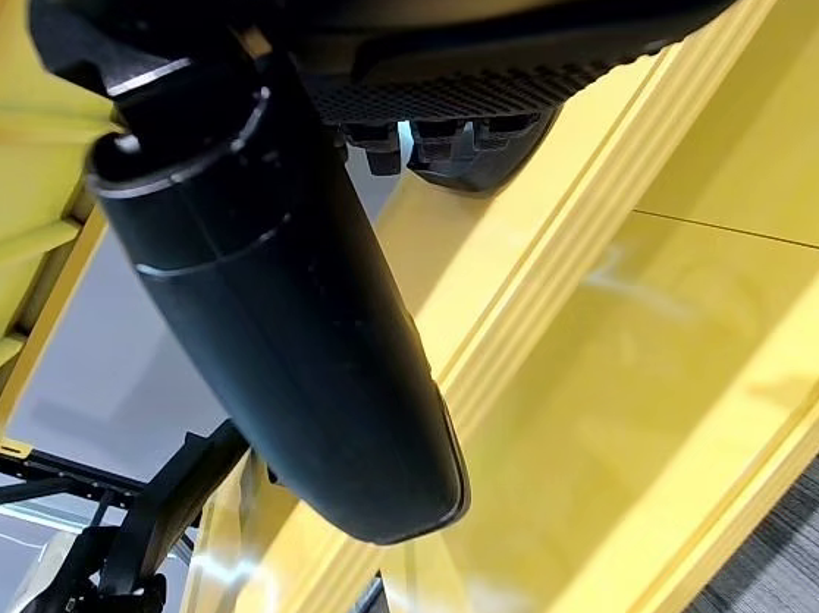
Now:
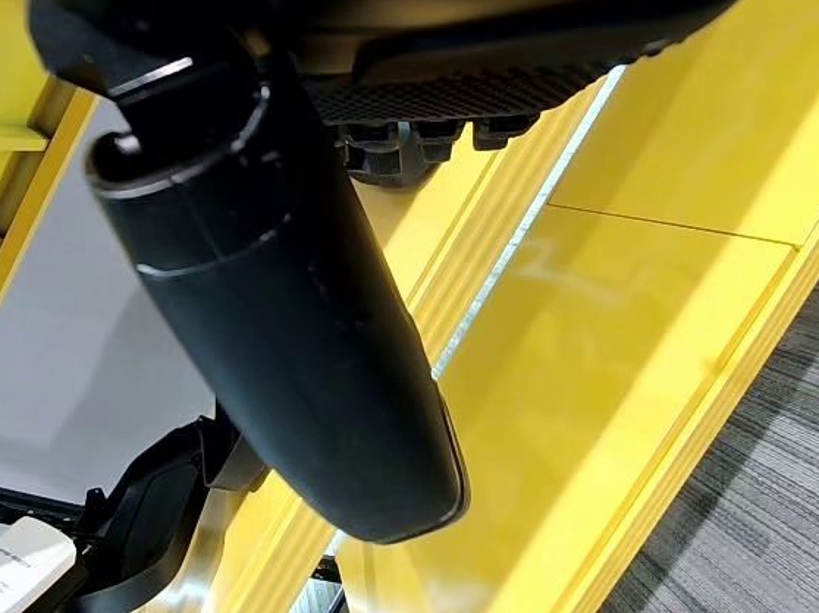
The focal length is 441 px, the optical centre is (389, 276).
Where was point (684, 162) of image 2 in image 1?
[778, 166]
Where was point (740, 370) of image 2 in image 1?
out of view
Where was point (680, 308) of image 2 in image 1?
[769, 328]
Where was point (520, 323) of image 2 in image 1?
[581, 332]
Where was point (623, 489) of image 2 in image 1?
[694, 519]
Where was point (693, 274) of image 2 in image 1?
[786, 292]
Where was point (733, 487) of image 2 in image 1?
[811, 523]
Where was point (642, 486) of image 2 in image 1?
[716, 518]
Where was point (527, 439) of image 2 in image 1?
[586, 455]
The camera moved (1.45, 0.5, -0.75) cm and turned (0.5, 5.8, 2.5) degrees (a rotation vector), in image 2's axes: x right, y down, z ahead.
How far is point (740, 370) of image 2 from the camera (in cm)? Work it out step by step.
In image 1: out of view, so can't triangulate
Estimated depth ≈ 37.3 cm
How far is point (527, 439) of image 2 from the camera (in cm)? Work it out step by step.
In image 1: (586, 455)
Lens distortion: small
With the camera's turn undone = (586, 455) rotated by (-0.5, -5.8, -2.5) degrees = (542, 445)
Parallax in x = 542 - 527 = 15 px
Pixels from centre = 542 - 389 = 153 px
Depth = (focal length × move right - pixels from centre × move ahead) / parallax = (441 × 1.45 - 153 × (-0.75)) / 15 = (639.45 - (-114.75)) / 15 = 754.2 / 15 = 50.3 cm
